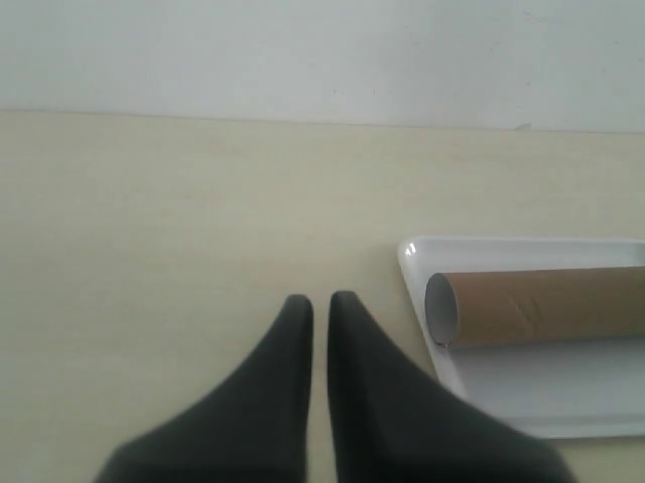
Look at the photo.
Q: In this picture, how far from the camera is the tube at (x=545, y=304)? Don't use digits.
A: thirty-three centimetres
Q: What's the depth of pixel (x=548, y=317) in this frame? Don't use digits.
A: thirty-three centimetres
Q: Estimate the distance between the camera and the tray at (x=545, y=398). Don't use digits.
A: thirty-two centimetres
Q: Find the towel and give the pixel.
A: no towel visible
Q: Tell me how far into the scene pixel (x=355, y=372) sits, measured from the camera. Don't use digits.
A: eight centimetres
